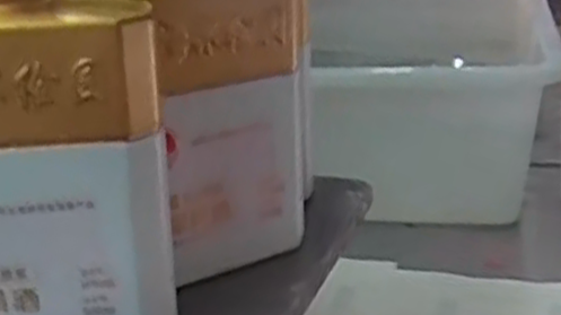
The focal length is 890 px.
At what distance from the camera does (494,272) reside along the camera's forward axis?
0.682 metres

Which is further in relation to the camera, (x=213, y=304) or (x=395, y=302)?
(x=395, y=302)

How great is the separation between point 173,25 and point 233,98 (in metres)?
0.045

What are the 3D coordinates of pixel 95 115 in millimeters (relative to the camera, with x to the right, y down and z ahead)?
(-65, -15, 309)

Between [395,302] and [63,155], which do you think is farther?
[395,302]

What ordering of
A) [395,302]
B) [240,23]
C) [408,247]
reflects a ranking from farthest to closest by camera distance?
[408,247], [395,302], [240,23]

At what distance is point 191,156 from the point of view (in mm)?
391

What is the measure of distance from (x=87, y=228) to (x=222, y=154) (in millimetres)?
91

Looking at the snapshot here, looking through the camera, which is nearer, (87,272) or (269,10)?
(87,272)

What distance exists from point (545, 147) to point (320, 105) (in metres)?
0.335

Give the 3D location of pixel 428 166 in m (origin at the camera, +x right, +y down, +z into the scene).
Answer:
(0.127, 0.008, 0.771)

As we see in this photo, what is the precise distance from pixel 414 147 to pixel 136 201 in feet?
1.513

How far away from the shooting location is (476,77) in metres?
0.686

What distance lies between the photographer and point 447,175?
772 mm

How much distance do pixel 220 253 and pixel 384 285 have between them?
27.9 centimetres

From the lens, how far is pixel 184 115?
381 mm

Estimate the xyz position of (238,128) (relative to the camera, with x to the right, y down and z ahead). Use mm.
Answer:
(-19, -13, 397)

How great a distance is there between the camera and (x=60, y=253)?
1.068ft

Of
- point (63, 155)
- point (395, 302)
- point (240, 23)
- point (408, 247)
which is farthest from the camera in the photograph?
point (408, 247)

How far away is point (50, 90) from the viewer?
0.305 metres

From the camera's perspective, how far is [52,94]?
1.002 ft

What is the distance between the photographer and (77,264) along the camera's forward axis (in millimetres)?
328

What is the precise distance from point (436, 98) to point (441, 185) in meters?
0.101
